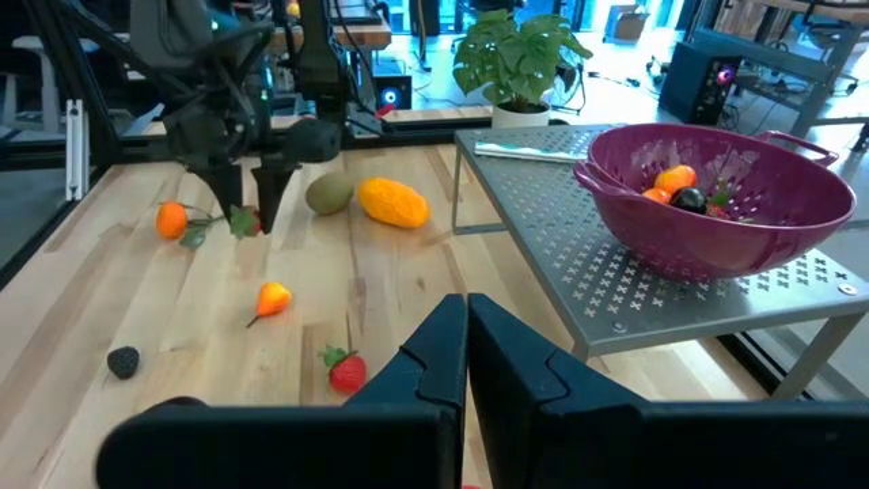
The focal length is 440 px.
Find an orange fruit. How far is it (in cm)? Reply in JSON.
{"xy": [170, 223], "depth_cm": 53.7}
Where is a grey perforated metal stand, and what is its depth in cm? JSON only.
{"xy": [629, 310], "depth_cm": 27.4}
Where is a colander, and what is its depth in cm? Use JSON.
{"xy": [792, 201], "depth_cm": 29.1}
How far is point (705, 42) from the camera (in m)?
3.058
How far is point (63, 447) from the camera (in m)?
0.334
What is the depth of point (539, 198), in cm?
38.3
